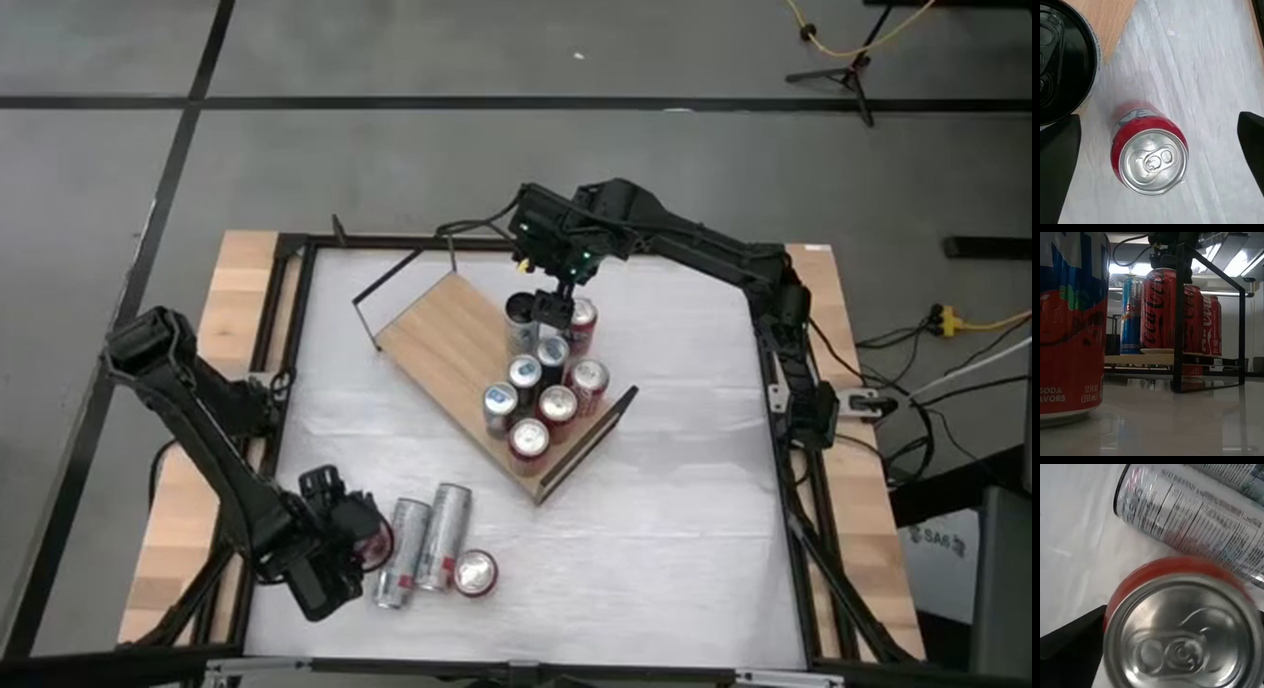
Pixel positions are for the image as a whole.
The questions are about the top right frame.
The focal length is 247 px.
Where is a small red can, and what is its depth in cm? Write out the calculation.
Pixel: (1149, 152)
Endpoints: (1135, 191), (1164, 117)
Apparent size = √((1164 − 1135)² + (191 − 117)²) = 79 px
Actual size ≈ 6.3 cm
Depth = focal length × actual size ÷ apparent size = 247 × 6.3 ÷ 79 = 19.7 cm
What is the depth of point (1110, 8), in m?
0.251
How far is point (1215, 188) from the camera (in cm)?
33.4
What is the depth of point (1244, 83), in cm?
32.5
